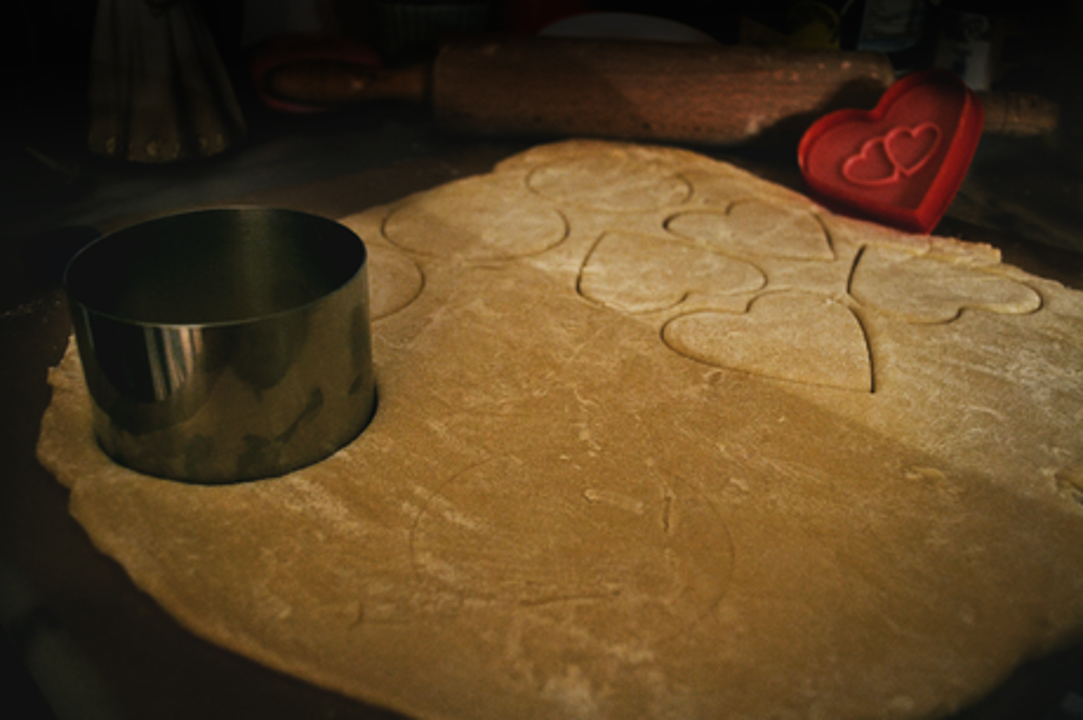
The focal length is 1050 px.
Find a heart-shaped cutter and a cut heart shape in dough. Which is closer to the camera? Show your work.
Heart-shaped cutter: pixel (898, 151), depth ≈ 39.5 cm
Cut heart shape in dough: pixel (780, 340), depth ≈ 31.5 cm
Compare the depths: 31.5 < 39.5
Answer: cut heart shape in dough
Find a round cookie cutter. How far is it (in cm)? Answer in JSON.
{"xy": [224, 342], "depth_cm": 24.0}
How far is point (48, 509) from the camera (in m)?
0.252
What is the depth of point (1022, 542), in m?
0.252
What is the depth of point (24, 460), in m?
0.264
